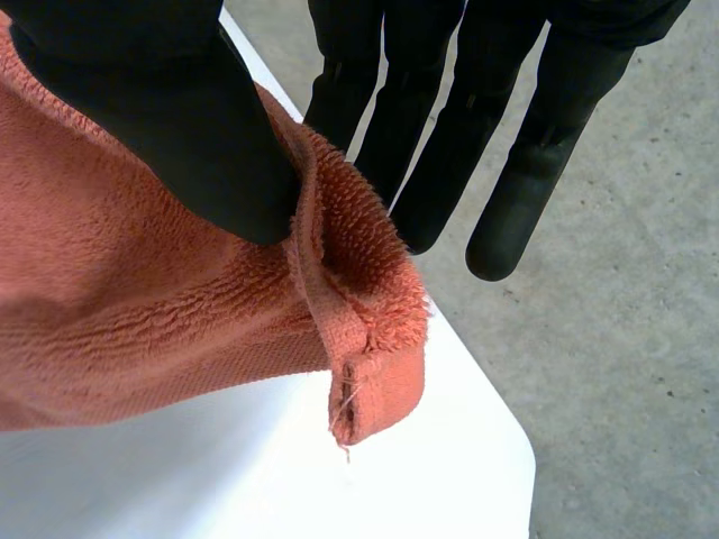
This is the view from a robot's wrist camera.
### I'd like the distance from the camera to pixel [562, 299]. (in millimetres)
Approximately 636 millimetres.

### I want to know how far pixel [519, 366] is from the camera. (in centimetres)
Looks like 68.7 centimetres.

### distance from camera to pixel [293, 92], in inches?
29.2 inches or so.

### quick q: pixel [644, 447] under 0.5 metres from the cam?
no

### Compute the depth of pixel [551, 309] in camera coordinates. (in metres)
The camera is 0.646 metres from pixel [551, 309].

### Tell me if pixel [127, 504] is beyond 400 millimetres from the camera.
no

